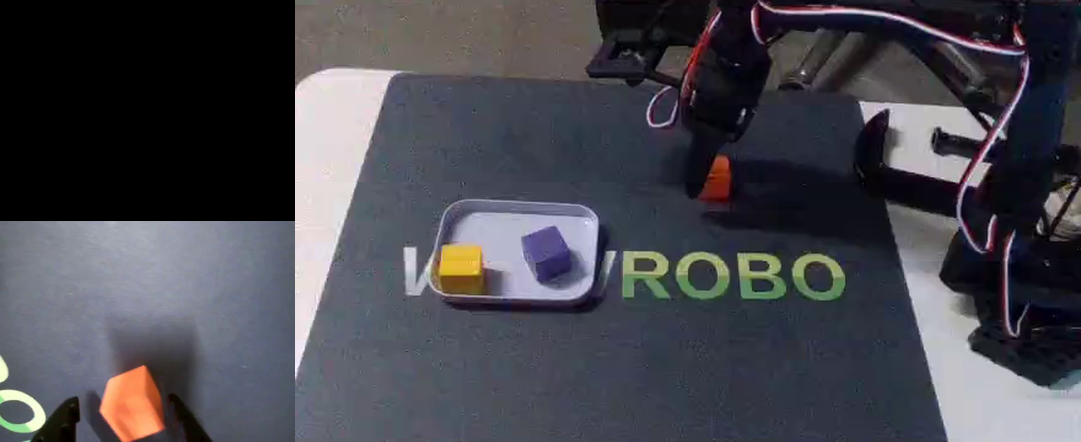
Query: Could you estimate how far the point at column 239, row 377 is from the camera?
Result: roughly 3.8 in
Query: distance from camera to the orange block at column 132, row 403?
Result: roughly 2.7 in
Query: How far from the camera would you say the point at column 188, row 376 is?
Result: roughly 3.8 in
